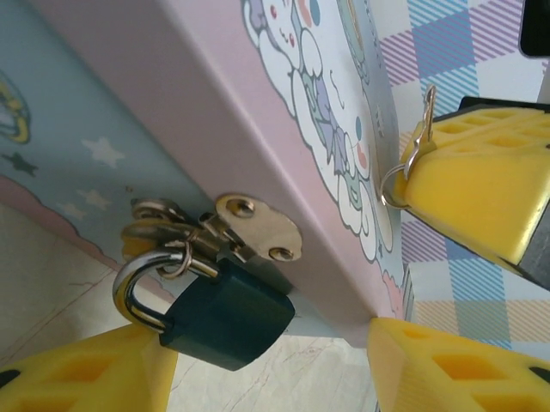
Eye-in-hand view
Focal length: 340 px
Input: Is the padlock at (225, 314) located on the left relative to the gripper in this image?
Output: yes
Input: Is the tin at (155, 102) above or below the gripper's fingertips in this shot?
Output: above
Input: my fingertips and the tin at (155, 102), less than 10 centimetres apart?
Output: yes
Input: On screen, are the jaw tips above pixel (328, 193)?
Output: no
